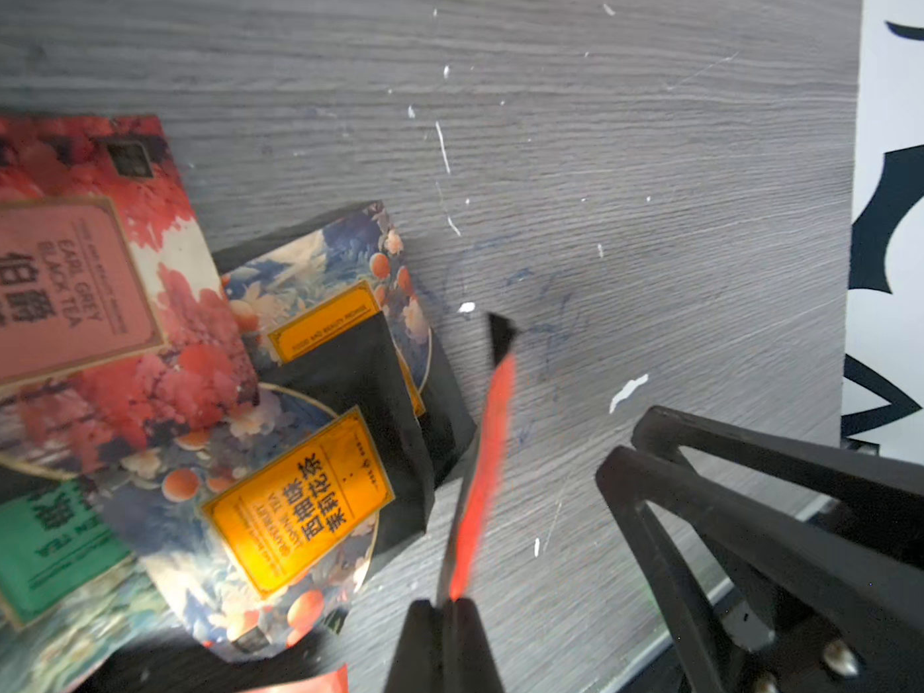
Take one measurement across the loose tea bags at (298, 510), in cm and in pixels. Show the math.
True size ≈ 6.6 cm
Edge pixels: (241, 415), (350, 597)
Apparent size = sqrt((350 - 241)^2 + (597 - 415)^2) = 212 px
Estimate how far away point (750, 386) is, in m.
0.303
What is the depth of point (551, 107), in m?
0.187
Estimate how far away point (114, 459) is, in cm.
10.1
